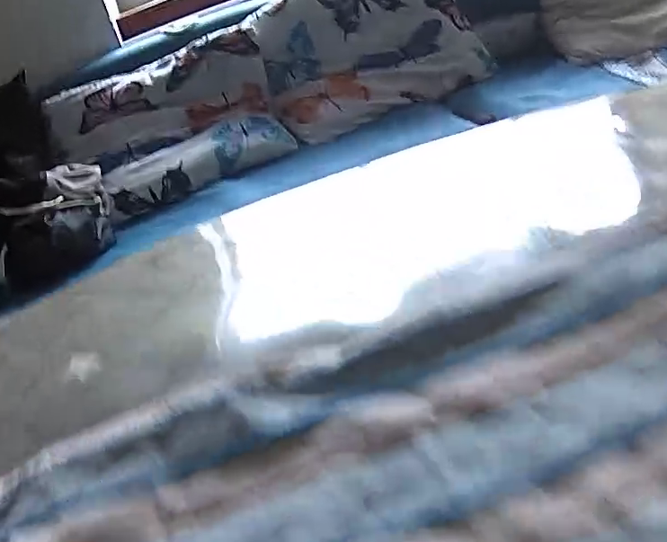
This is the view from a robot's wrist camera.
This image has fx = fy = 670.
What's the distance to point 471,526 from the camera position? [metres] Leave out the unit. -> 0.180
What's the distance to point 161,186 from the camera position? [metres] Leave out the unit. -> 1.539
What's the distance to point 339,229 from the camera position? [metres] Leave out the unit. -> 0.377
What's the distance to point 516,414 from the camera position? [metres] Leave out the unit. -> 0.213
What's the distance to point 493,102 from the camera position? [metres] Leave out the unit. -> 1.572
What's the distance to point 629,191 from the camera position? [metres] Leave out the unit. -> 0.332
